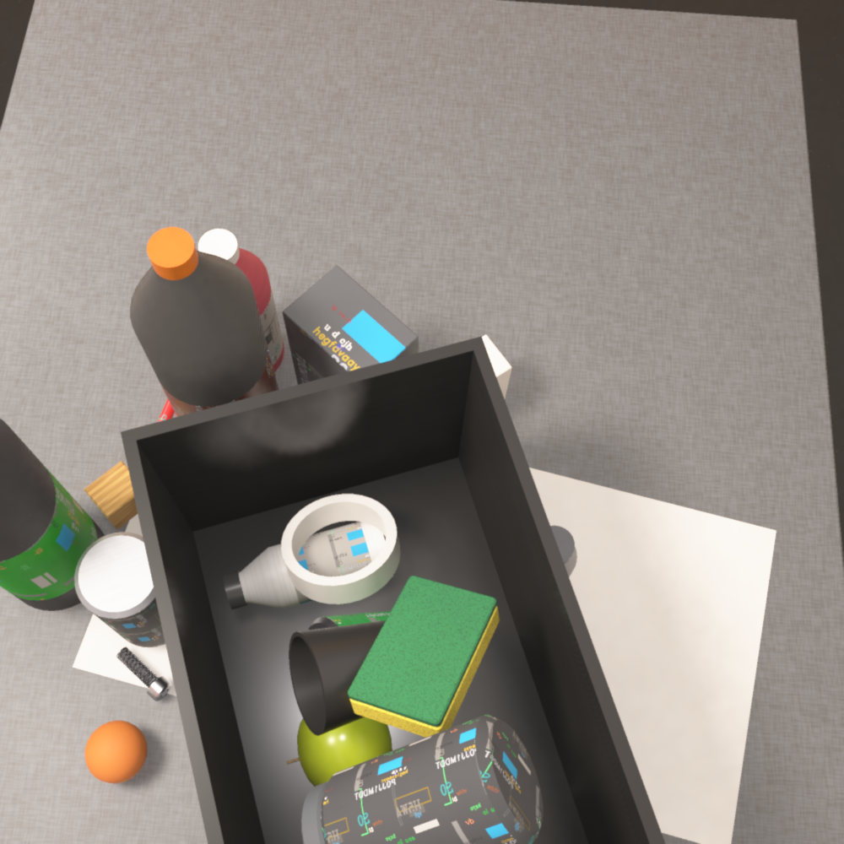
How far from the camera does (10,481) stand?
699 millimetres

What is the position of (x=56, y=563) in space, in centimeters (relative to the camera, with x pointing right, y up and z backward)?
(-27.9, -10.8, -81.6)

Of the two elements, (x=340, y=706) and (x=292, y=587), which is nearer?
(x=340, y=706)

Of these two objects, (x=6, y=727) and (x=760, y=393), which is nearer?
(x=6, y=727)

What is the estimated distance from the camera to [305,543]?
878 mm

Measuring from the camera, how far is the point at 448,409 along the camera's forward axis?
0.848m

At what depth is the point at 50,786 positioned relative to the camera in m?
0.851

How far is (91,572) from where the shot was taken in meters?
0.792

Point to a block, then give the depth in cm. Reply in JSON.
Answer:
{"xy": [114, 495], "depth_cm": 90.5}

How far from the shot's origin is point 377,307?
0.846 metres

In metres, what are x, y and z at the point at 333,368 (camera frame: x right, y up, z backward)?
(-0.070, 0.043, -0.848)

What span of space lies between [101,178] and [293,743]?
1.923 feet

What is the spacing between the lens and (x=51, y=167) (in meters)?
1.075

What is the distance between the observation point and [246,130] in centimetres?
109.6

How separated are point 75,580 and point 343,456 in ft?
0.746

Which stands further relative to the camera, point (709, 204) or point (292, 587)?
point (709, 204)

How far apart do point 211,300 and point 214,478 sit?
173 millimetres

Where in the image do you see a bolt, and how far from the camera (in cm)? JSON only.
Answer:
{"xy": [145, 674], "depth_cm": 87.1}

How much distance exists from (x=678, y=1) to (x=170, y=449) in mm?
2030
